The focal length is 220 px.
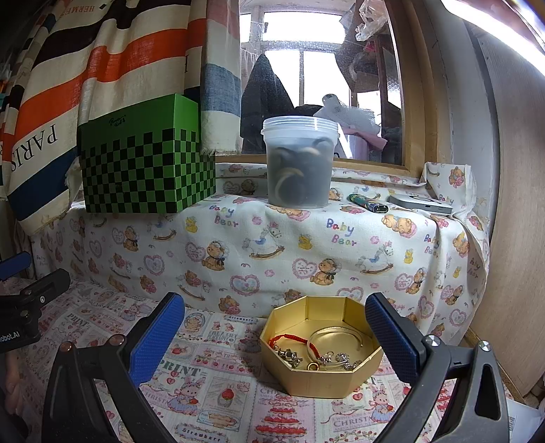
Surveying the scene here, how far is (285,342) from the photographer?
0.715 ft

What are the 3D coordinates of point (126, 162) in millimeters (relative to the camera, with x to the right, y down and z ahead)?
(-172, -72, 207)

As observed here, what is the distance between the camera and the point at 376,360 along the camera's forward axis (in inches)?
5.96

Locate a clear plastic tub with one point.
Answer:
(299, 163)

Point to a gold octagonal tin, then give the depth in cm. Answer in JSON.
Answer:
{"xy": [320, 376], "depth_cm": 13.5}

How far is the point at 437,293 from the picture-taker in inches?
8.25

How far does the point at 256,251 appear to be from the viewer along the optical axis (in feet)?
0.809

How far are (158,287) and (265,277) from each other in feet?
0.532

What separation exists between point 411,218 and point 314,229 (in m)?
0.122

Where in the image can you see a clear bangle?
[337,335]

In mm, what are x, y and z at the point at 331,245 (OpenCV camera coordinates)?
(64, 26, 230)

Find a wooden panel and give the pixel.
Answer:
(515,240)

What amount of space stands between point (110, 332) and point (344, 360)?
0.921ft

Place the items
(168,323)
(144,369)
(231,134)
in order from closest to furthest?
(144,369) → (168,323) → (231,134)

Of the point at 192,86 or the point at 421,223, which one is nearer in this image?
the point at 421,223

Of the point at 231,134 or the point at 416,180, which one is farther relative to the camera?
the point at 416,180

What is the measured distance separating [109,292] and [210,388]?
0.260 m

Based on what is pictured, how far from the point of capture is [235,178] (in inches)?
13.38

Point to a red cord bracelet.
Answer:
(293, 341)

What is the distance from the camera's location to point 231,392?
0.149 metres

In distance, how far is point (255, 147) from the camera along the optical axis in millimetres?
457

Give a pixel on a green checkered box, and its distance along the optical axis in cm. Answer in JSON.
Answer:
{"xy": [145, 166], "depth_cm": 20.7}

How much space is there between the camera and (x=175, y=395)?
13.4 centimetres
